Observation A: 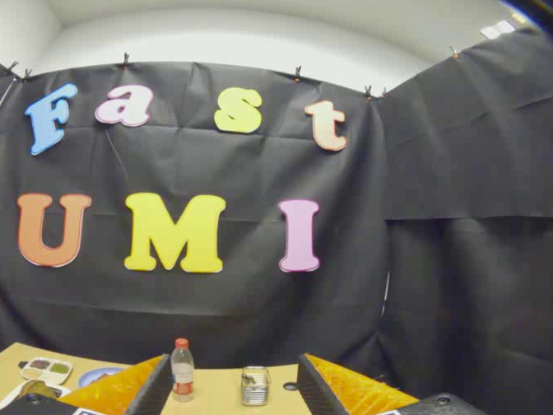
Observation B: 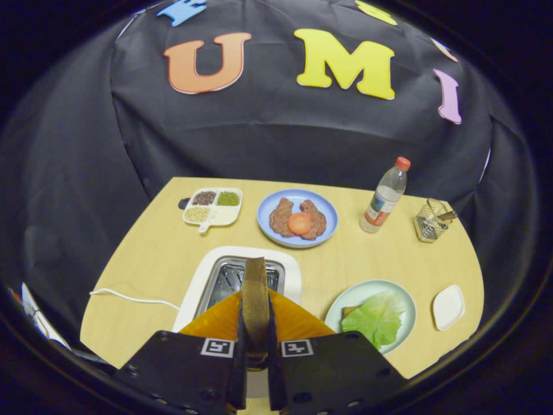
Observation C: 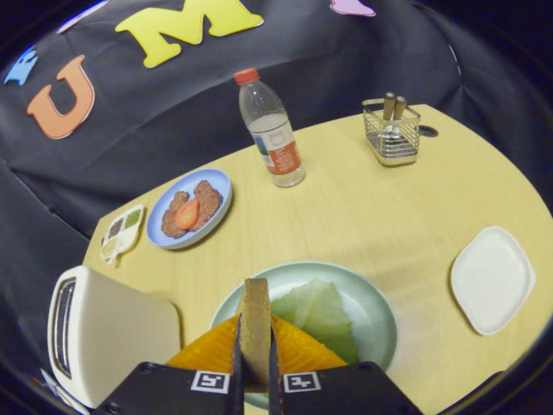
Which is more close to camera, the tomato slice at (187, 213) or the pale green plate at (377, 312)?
the pale green plate

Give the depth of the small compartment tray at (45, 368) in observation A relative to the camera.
39.4 centimeters

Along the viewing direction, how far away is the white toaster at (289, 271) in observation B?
19.3 centimeters

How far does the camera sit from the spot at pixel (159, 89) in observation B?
44.1 centimeters

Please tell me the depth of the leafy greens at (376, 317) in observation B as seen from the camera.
24.1 centimeters

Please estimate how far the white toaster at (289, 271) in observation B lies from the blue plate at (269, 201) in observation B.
32.8 centimeters

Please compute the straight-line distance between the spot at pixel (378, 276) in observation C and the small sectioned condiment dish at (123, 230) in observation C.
52.3 centimeters

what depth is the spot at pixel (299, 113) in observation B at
55.3 centimeters

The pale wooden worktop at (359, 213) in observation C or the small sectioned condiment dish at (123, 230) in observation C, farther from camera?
the small sectioned condiment dish

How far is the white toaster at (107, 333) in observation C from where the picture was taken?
11.4 centimeters

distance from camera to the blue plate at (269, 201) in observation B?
50.5 centimeters

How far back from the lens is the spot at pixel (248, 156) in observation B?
66.9 centimeters

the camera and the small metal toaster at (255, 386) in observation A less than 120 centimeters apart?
yes

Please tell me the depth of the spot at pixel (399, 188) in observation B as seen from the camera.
34.7 centimeters

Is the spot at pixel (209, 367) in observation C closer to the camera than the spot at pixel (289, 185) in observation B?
yes

